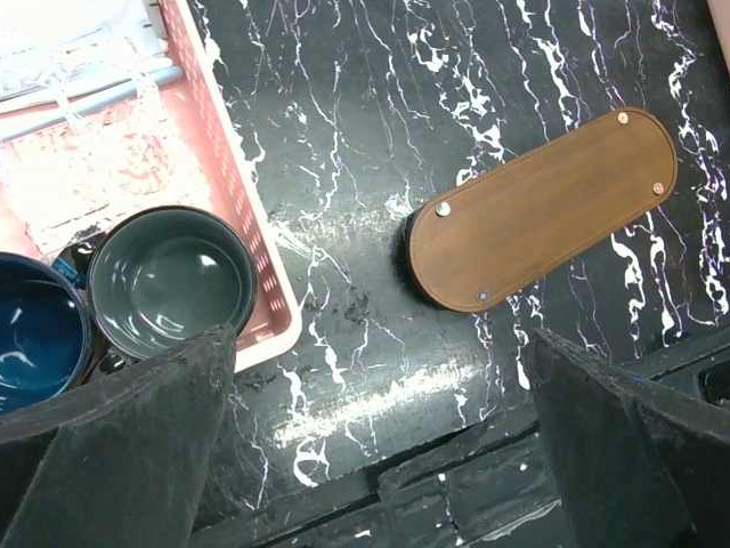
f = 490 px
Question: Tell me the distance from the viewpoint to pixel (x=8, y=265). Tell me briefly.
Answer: 27.4 cm from the camera.

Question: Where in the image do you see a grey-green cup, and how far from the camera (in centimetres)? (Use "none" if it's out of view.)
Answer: (x=172, y=281), 32.6 cm

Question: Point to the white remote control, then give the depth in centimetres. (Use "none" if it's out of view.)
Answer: none

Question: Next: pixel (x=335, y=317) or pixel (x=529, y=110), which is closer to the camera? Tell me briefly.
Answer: The nearer one is pixel (x=335, y=317).

